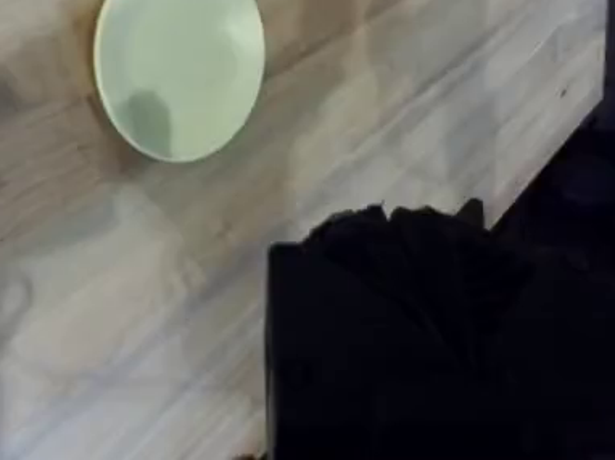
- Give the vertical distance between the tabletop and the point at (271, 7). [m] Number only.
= 0.000
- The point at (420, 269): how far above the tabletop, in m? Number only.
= 0.206
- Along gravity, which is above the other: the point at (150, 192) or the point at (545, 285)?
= point at (545, 285)
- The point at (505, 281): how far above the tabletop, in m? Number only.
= 0.222
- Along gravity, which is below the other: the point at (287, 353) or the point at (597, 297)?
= point at (287, 353)
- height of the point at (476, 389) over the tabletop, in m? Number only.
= 0.236
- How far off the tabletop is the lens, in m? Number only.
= 0.268
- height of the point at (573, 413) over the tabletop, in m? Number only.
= 0.248
